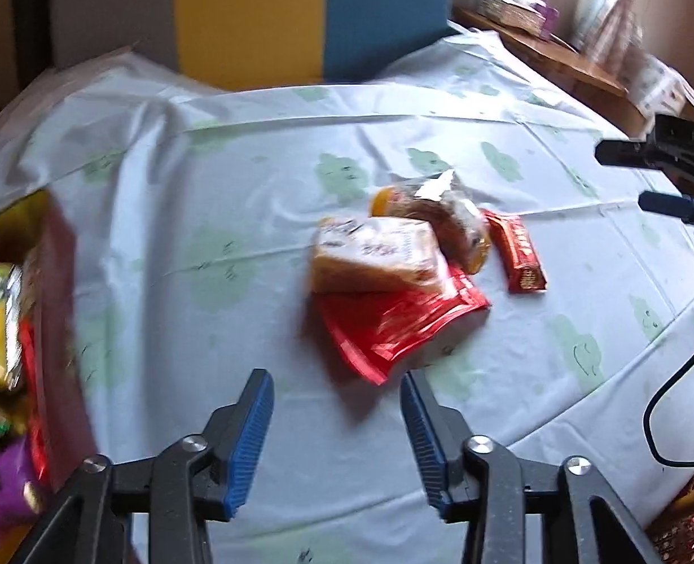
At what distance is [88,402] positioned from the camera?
153 mm

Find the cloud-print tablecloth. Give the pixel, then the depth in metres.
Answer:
(232, 162), 0.282 metres

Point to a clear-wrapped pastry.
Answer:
(452, 218)

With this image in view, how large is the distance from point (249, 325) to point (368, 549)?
14.1 cm

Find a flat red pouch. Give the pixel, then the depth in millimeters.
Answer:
(401,326), 192 millimeters

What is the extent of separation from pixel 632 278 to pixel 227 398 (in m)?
0.38

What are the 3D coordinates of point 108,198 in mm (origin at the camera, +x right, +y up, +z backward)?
(-205, 73, -242)

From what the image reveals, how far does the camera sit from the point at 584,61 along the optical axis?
0.90m

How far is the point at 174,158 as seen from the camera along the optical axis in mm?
280

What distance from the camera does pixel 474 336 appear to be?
0.21 m

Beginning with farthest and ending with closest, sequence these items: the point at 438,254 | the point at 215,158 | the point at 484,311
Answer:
the point at 215,158, the point at 484,311, the point at 438,254

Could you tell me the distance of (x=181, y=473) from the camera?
0.06 metres

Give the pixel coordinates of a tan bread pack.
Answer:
(373, 258)

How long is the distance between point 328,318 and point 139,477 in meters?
0.14

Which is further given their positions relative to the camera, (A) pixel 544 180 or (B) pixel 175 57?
(B) pixel 175 57

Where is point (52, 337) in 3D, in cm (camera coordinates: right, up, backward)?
(-15.6, -2.9, -13.4)

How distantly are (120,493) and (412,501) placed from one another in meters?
0.14

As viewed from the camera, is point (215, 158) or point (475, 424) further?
point (215, 158)

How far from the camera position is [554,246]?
27.8 cm

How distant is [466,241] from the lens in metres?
0.24

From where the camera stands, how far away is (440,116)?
1.254ft

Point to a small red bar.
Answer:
(519, 252)
